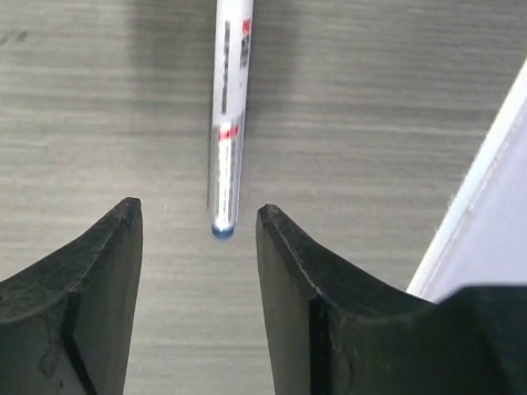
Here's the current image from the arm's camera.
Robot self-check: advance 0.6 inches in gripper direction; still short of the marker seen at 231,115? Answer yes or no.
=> Yes.
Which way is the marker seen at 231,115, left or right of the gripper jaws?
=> right
